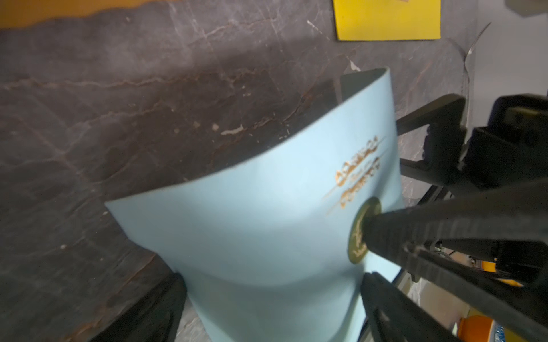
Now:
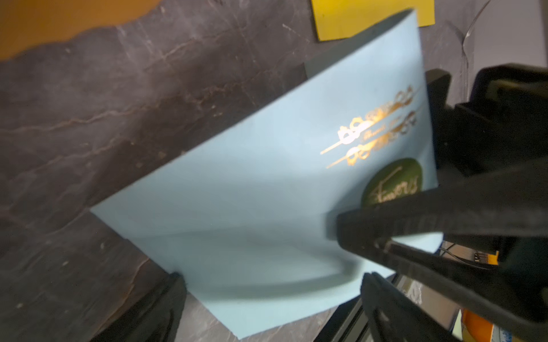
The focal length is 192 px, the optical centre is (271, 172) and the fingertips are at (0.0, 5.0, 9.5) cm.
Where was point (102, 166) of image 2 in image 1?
[145, 127]
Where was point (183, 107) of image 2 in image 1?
[218, 84]
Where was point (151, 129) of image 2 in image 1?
[189, 99]
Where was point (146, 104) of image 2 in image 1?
[187, 76]
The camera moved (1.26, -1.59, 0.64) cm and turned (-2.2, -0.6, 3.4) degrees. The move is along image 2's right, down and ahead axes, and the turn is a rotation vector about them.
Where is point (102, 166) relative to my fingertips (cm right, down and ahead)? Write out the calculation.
Match in image 1: (145, 127)
Lens distortion: small
Without the rotation = (145, 127) rotated by (2.2, 0.6, -3.4) degrees = (144, 127)
Disparity in x = 144 - 102 = 42 px
Pixels from centre = 144 - 271 = -127 px
Depth = (focal length · move right - pixels from centre · move ahead) / disparity = (192 · 1.26 - (-127) · 0.64) / 42 = (241.92 - (-81.28)) / 42 = 323.2 / 42 = 7.7 cm
Right of the camera = (x - centre x) · depth / focal length = (102 - 271) · 7.7 / 192 = -6.8 cm
Down from the camera = (y - centre y) · depth / focal length = (166 - 172) · 7.7 / 192 = -0.2 cm
Offset = (right, down, depth) - fingertips = (-6.8, -0.2, 7.7) - (0.0, 5.0, 9.5) = (-6.8, -5.2, -1.8) cm
If I closed now, would that point be between the fingertips? no
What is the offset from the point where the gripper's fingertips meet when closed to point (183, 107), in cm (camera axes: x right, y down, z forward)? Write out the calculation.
Match in image 1: (218, 84)
Lens distortion: small
Without the rotation = (218, 84) rotated by (2.2, 0.6, -3.4) degrees = (214, 79)
Disparity in x = 214 - 183 = 31 px
Pixels from centre = 214 - 271 = -57 px
Depth = (focal length · move right - pixels from centre · move ahead) / disparity = (192 · 1.26 - (-57) · 0.64) / 31 = (241.92 - (-36.48)) / 31 = 278.4 / 31 = 9.0 cm
Right of the camera ≈ -4.1 cm
Down from the camera ≈ -2.8 cm
Offset = (right, down, depth) - fingertips = (-4.1, -2.8, 9.0) - (0.0, 5.0, 9.5) = (-4.1, -7.8, -0.5) cm
If I closed now, would that point be between the fingertips? no
